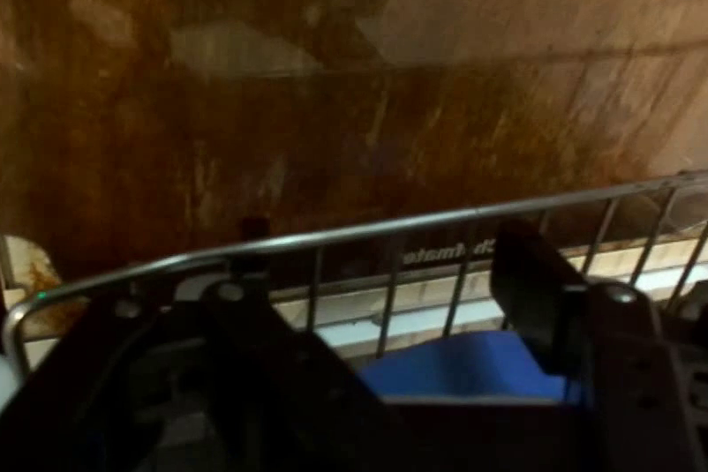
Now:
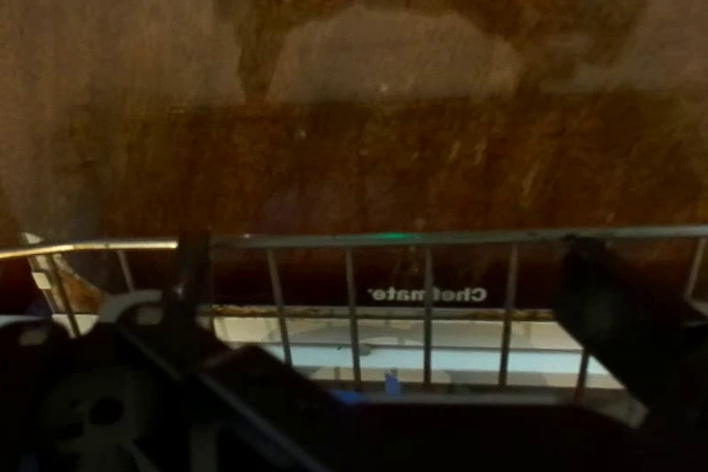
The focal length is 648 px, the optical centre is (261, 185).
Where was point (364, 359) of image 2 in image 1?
hidden
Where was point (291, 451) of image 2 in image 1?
on the gripper
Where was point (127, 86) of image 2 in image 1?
out of view
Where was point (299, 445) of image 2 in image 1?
on the gripper
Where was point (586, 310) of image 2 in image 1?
on the gripper
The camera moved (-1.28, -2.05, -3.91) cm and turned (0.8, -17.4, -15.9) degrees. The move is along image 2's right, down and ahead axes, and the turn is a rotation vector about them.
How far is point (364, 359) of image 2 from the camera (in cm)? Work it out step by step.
Match in image 1: hidden, so can't triangulate
Depth ≈ 23.5 cm
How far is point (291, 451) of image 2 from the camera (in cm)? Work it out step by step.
Match in image 1: it moves with the camera, so can't triangulate
Depth ≈ 7.8 cm
